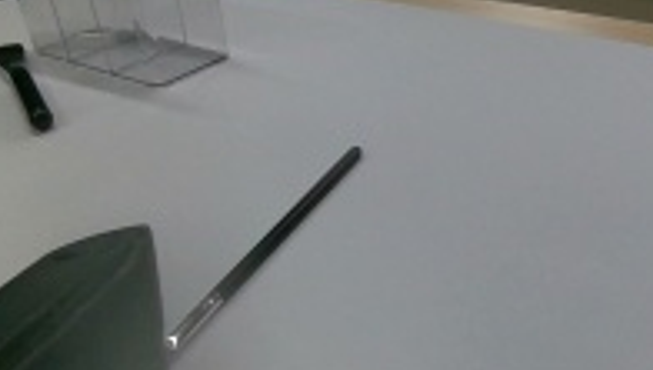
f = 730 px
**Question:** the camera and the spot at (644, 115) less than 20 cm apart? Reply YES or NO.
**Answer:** NO.

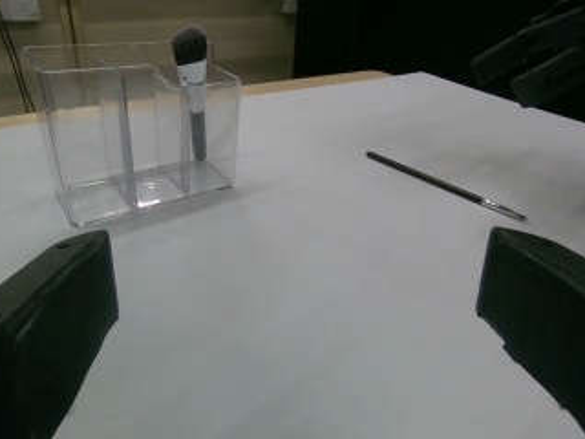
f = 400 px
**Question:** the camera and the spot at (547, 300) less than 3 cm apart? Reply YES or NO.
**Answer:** NO.

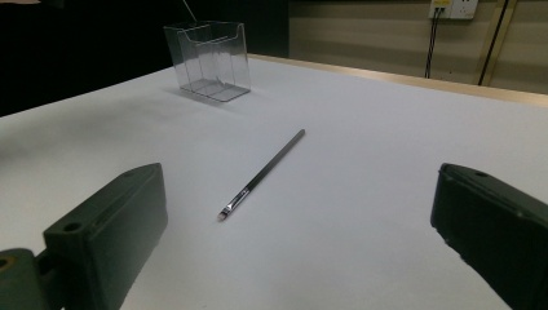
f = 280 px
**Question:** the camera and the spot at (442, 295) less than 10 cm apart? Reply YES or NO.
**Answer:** NO.

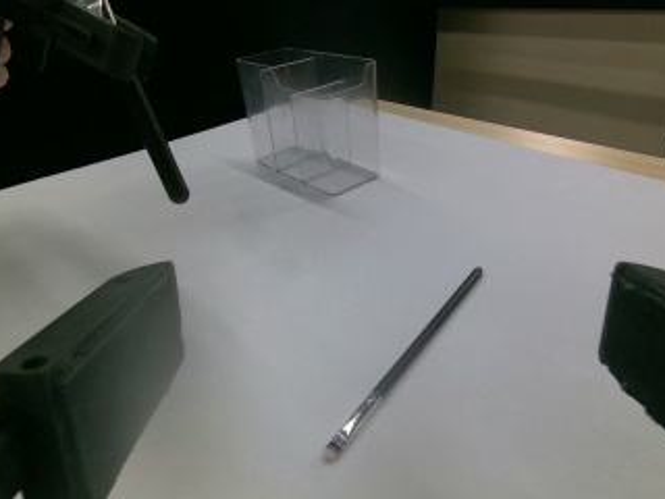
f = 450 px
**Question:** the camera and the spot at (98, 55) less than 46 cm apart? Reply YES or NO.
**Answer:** YES.

